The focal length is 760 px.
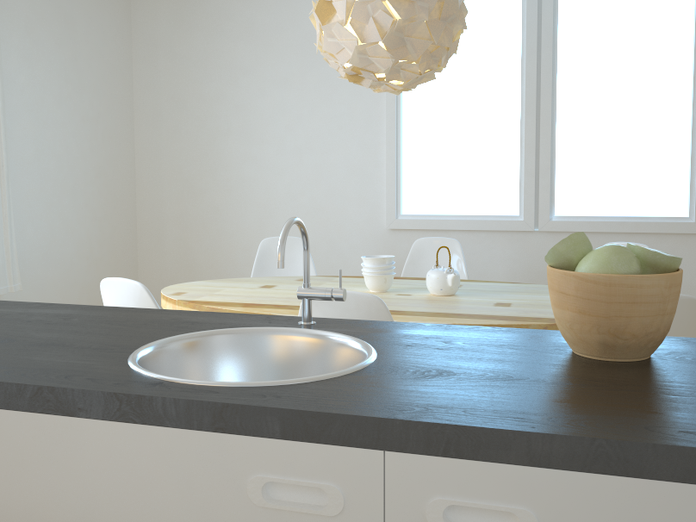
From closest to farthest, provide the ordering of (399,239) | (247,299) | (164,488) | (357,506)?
(357,506) < (164,488) < (247,299) < (399,239)

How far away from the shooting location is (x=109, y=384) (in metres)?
1.07

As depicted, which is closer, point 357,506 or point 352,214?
point 357,506

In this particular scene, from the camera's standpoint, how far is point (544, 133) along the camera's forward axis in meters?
4.61

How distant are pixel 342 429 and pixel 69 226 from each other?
4.24 meters

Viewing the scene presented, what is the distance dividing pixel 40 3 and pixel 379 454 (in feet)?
14.2

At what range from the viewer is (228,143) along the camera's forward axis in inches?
207

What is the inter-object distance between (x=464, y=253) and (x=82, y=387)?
399 cm

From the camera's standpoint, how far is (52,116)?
4574 millimetres

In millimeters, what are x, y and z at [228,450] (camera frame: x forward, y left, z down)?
(991, 155, 245)

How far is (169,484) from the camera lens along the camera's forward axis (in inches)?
40.3

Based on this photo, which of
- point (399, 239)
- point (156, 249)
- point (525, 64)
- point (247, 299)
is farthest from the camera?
point (156, 249)

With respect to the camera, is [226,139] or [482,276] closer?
[482,276]

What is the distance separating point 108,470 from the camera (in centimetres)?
105

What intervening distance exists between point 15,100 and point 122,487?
3.79 meters

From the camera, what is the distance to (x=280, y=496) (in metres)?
0.99

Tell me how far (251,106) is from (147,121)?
32.3 inches

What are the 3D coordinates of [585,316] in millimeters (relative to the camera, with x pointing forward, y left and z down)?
(1186, -364, 85)

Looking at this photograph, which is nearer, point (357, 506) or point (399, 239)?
point (357, 506)

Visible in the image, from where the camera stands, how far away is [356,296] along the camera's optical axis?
227 centimetres

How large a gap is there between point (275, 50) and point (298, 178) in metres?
0.88

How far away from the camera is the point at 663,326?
3.89ft

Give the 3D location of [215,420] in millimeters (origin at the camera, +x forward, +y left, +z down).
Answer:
(991, 172, 207)
